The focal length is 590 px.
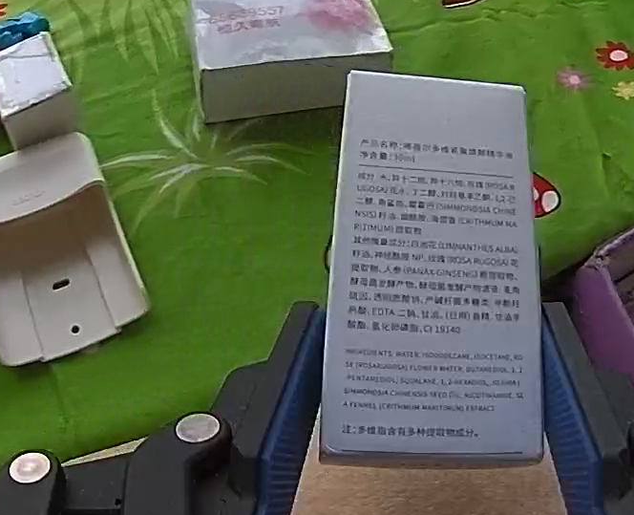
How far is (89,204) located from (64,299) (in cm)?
3.8

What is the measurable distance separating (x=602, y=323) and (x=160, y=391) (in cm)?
18.1

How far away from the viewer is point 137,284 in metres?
0.209

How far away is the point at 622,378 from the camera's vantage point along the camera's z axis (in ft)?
0.290

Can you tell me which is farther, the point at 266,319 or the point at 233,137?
the point at 233,137

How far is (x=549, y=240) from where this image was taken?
0.813 ft

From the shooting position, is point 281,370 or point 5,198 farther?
point 5,198

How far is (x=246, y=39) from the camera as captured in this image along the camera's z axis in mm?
245

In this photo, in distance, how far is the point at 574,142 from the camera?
10.86 inches

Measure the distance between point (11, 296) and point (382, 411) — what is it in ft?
0.553

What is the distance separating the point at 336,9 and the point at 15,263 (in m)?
0.184

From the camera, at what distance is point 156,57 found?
0.283 m

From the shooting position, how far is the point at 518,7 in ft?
1.091

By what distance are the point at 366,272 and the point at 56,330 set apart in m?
0.149

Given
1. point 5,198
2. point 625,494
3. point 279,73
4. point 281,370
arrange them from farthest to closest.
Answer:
point 279,73, point 5,198, point 281,370, point 625,494

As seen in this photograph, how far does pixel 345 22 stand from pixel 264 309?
0.448ft

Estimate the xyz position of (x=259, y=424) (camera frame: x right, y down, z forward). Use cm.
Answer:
(-0.9, 2.5, 8.6)

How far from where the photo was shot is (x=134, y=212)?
23.9 cm

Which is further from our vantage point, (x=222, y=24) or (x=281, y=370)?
(x=222, y=24)

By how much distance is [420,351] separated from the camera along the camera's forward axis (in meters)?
0.105

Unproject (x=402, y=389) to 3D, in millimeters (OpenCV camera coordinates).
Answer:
(15, 24, 103)

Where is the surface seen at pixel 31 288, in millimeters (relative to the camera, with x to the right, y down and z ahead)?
(-114, 16, 216)

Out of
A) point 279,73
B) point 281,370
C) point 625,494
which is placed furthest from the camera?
point 279,73
